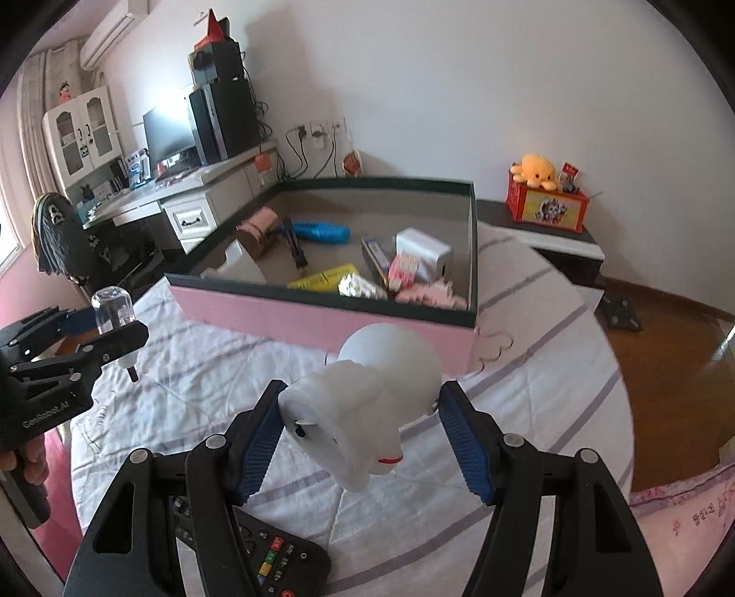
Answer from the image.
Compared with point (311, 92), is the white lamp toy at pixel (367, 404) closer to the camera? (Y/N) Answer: Y.
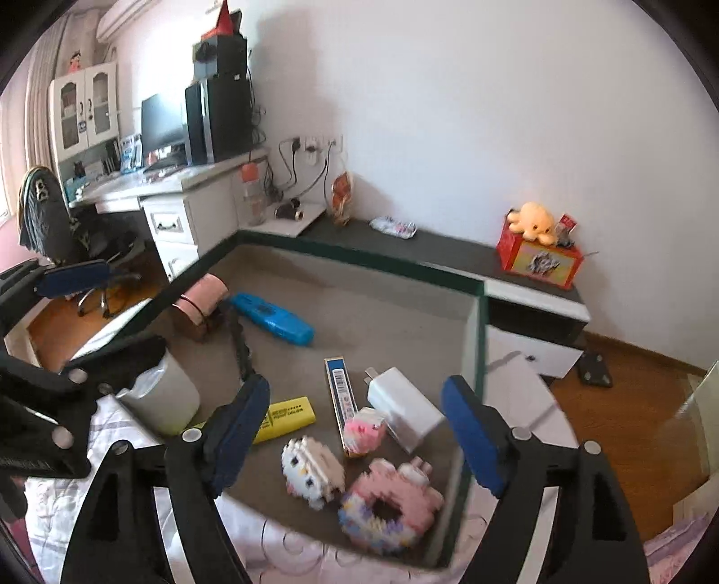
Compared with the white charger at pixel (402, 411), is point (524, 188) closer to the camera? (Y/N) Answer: N.
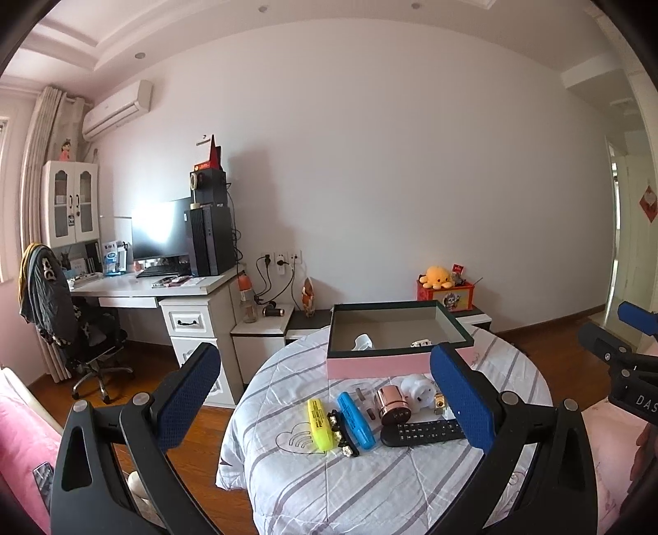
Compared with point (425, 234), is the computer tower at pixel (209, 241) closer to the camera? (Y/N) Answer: Y.
